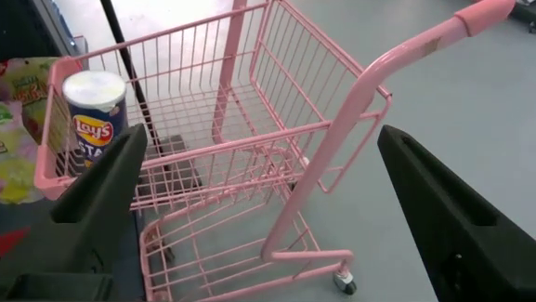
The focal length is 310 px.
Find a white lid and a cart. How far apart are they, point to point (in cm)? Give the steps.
White lid: pixel (93, 88), depth ≈ 35.7 cm
Cart: pixel (250, 242), depth ≈ 104.3 cm
Gap in the image plane ≈ 44.8 cm
Depth gap = 104.3 - 35.7 = 68.6 cm
Total distance = √(gap in the image plane² + depth gap²) = √(44.8² + 68.6²) = 81.9 cm
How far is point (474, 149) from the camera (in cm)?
138.4
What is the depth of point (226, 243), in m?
1.052
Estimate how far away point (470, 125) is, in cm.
147.2
